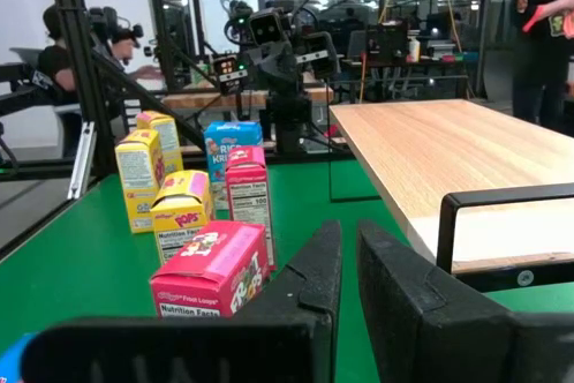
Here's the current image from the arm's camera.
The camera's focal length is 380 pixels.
which closer to fingertip, the pink-red box at column 246, row 173 or the blue cereal box at column 225, row 135 the pink-red box
In a straight line, how far is the yellow box at column 138, row 150 from the fingertips? I need it in centimeters. approximately 43.3 centimeters
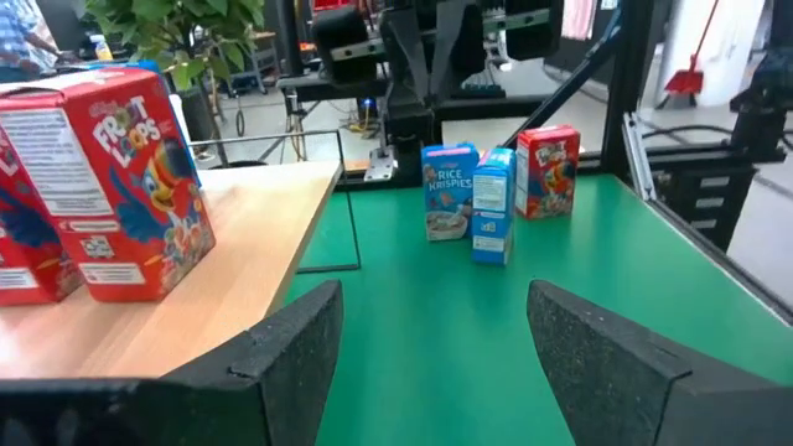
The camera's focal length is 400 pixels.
In a straight line, how far is the blue cereal box at column 447, row 160 from the fingertips? I need it in centimeters. approximately 41.0 centimeters
